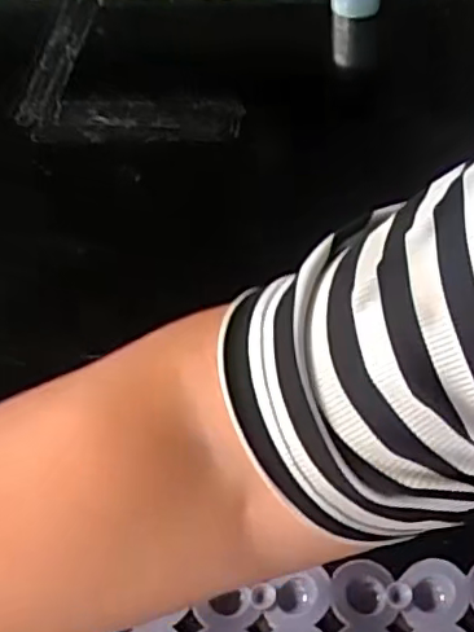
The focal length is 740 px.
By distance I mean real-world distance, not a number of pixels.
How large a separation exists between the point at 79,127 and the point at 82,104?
0.05 metres

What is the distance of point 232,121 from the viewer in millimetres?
869

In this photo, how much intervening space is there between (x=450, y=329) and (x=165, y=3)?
1.06 m

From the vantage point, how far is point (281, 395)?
0.25 m

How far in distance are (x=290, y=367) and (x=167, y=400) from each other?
0.05 m

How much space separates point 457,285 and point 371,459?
6.2 cm

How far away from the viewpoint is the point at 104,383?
11.15 inches

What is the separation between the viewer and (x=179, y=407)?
10.53 inches

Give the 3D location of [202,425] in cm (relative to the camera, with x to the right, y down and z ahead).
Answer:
(-1.2, 4.0, 26.5)

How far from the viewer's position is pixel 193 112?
0.91 meters

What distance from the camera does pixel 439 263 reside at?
0.23 metres

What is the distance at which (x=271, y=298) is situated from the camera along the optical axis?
266 mm

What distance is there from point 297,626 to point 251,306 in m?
0.22

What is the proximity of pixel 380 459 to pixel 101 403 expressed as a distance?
0.11 m

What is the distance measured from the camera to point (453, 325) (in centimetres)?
22.4

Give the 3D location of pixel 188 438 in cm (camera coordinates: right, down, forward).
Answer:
(-1.7, 4.4, 26.7)

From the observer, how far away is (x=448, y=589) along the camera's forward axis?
39.2 cm

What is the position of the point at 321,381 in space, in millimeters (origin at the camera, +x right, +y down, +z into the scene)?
(28, 22, 239)
